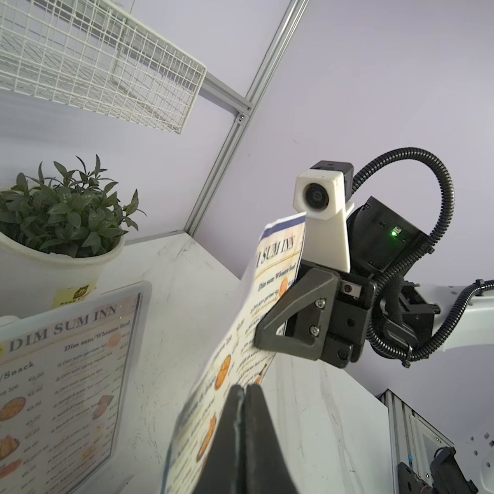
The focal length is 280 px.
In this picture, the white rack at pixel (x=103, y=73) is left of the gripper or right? Left.
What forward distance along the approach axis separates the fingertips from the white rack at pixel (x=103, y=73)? 15.0in.
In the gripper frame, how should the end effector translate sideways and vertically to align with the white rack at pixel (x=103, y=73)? Left 8.0in, then up 4.4in.
